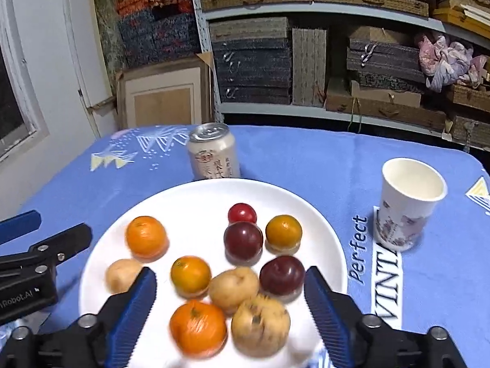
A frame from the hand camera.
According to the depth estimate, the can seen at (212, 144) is 12.0 in from the camera.
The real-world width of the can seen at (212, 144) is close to 2.3 in.
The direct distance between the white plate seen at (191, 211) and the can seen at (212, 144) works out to 3.4 in.
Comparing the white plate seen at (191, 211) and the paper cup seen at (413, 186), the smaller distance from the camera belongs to the paper cup.
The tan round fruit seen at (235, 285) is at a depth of 7.5 in.
